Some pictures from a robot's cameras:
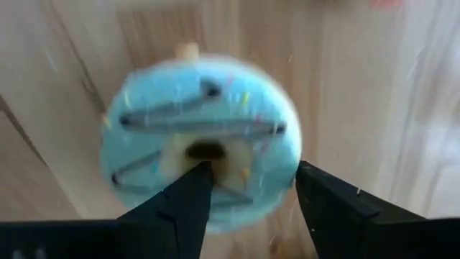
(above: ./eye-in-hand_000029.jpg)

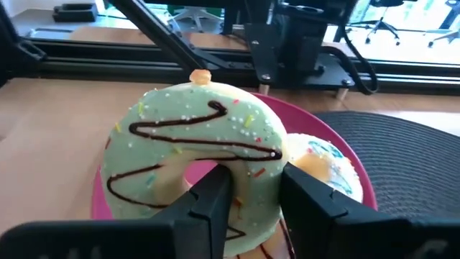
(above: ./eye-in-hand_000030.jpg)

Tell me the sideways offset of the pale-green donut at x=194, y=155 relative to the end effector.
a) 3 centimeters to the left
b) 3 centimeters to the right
a
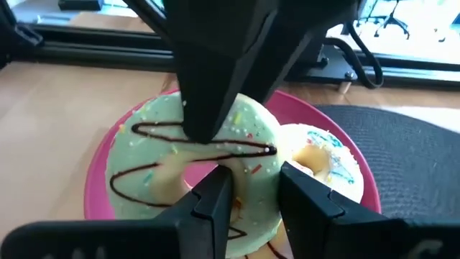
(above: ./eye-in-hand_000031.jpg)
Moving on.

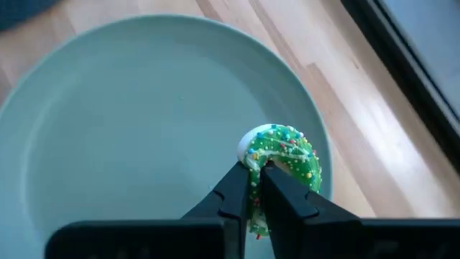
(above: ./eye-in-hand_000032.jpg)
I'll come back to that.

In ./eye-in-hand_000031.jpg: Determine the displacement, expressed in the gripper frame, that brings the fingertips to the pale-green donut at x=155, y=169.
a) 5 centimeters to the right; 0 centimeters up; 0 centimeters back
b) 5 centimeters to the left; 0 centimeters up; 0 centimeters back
b
